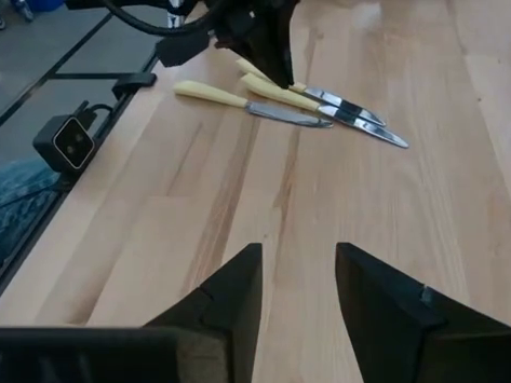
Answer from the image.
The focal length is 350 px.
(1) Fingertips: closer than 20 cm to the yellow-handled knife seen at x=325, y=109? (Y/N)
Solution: N
